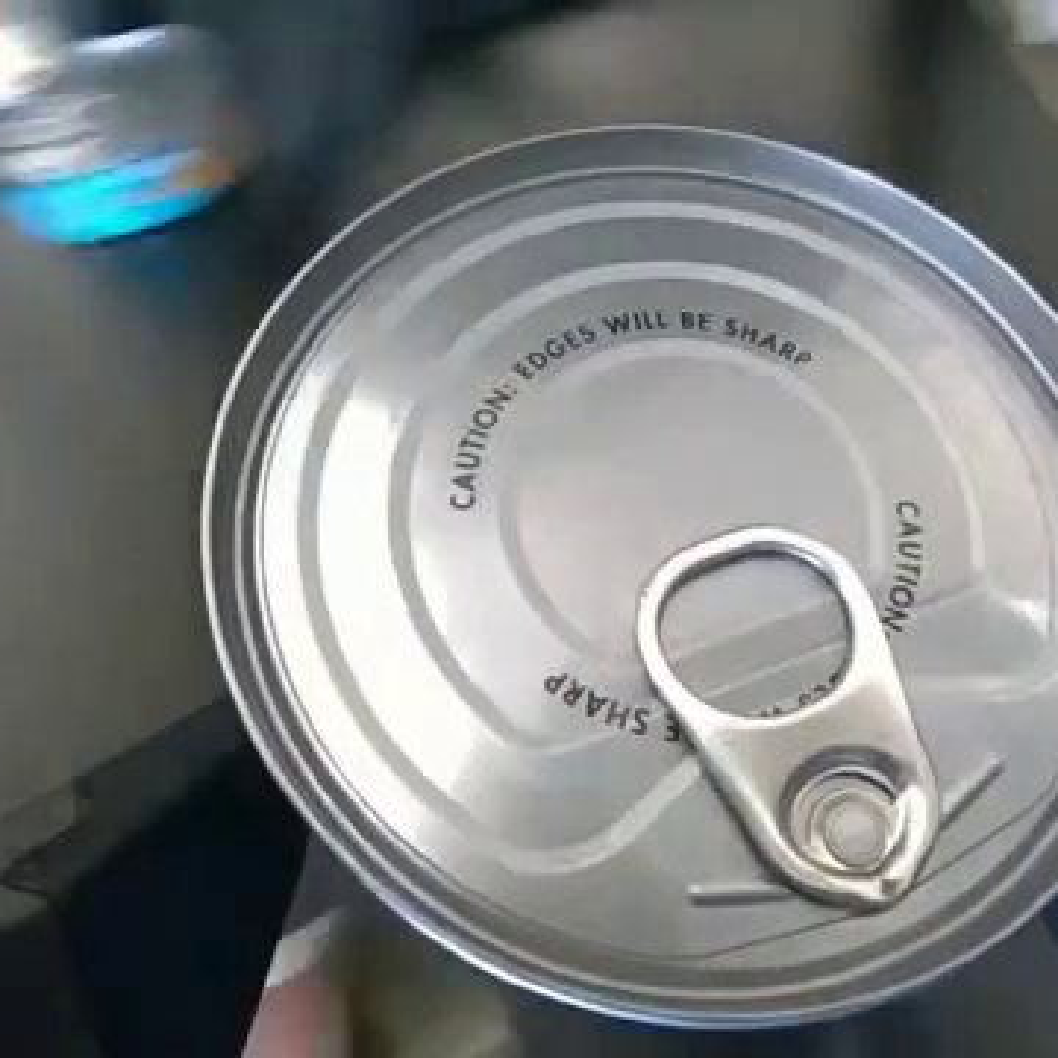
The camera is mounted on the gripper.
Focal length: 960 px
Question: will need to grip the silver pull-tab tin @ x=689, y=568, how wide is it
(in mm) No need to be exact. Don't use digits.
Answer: Eighteen millimetres.

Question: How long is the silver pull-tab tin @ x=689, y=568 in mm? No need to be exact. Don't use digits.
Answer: Thirty-two millimetres.

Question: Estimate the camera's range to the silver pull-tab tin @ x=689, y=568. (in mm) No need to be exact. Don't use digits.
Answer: Eighty-one millimetres.

